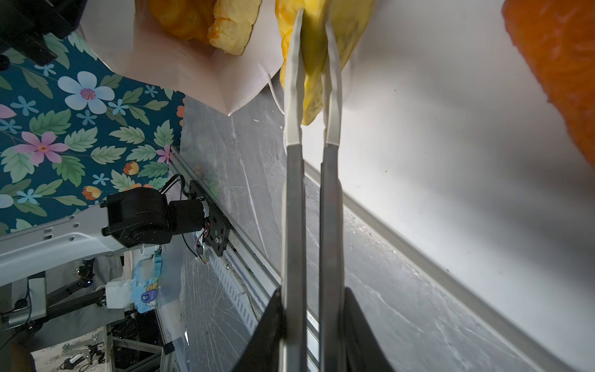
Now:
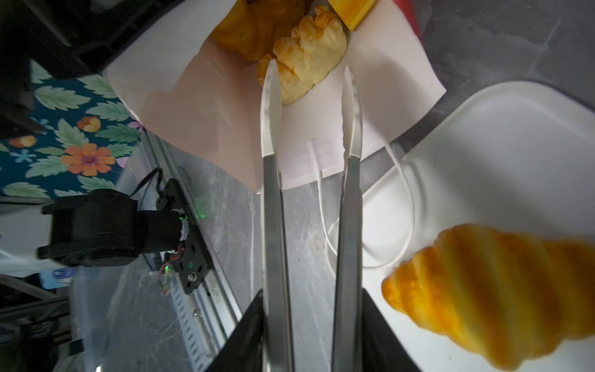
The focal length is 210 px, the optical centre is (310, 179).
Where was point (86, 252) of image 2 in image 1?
[133, 228]
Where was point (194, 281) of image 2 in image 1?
[221, 242]
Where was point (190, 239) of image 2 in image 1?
[211, 214]
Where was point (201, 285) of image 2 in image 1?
[227, 245]
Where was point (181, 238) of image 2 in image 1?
[205, 215]
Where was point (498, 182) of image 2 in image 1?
[376, 13]
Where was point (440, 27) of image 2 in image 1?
out of view
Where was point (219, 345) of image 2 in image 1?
[248, 281]
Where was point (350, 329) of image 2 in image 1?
on the gripper
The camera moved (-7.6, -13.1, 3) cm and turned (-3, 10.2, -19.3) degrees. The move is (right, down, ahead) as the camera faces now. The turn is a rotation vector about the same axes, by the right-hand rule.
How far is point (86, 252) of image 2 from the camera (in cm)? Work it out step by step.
In image 1: (133, 228)
Lens distortion: small
Corrected for the turn = (133, 228) rotated by (3, -10.2, 19.3) degrees = (52, 145)
Parallax in y = 145 - 252 = -107 px
Pixels from centre = 145 - 179 = -34 px
Depth = (focal length · move down - pixels from centre · move ahead) / parallax = (210 · (-13.1) - (-34) · 3) / (-107) = (-2751 - (-102)) / (-107) = -2649 / (-107) = 24.8 cm
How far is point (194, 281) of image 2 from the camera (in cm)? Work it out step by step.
In image 1: (221, 242)
Lens distortion: small, but non-square pixels can throw off triangulation
Depth ≈ 32.6 cm
